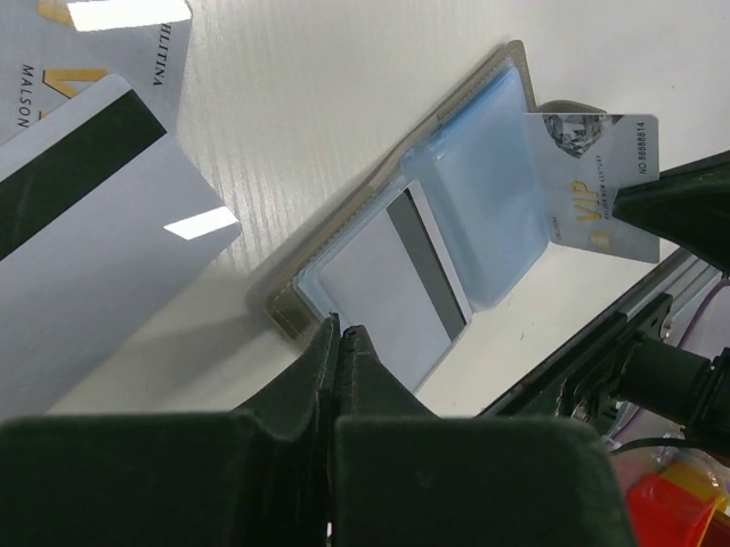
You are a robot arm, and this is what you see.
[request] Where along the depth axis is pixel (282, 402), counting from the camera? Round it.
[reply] roughly 0.08 m
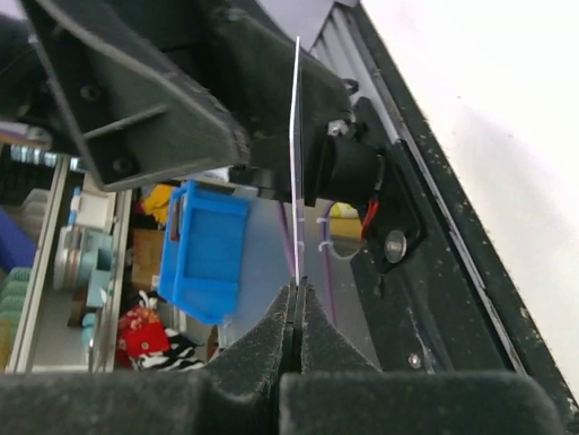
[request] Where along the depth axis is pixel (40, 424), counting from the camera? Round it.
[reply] roughly 0.03 m
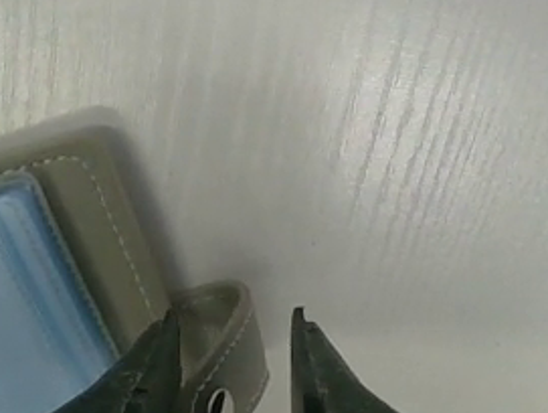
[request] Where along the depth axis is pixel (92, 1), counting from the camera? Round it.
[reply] roughly 0.14 m
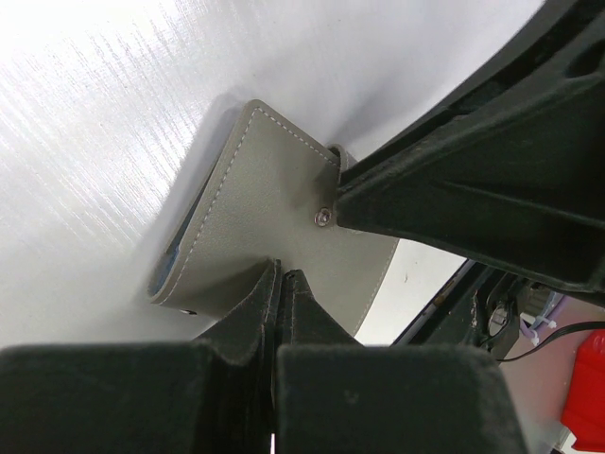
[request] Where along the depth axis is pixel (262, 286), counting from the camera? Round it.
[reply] roughly 0.12 m
